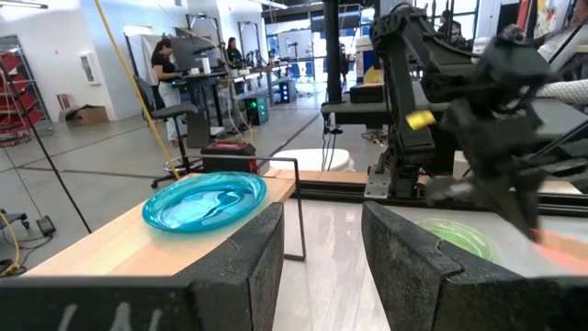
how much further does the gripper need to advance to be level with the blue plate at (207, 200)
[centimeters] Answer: 25.6 centimetres.
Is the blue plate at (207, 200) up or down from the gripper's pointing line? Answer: Down.
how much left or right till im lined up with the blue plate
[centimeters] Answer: Left 12.9 centimetres.
